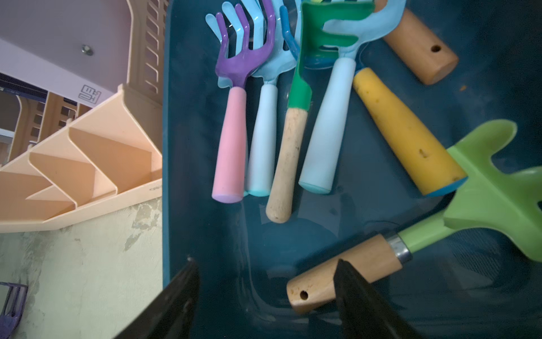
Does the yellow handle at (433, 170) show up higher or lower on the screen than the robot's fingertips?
Higher.
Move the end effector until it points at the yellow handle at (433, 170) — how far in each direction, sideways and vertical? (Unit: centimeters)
Right: 10.2 centimeters, up: 3.4 centimeters.
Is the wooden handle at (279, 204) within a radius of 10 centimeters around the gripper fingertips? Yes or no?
Yes.
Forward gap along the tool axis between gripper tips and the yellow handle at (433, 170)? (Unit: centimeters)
4.3 centimeters.
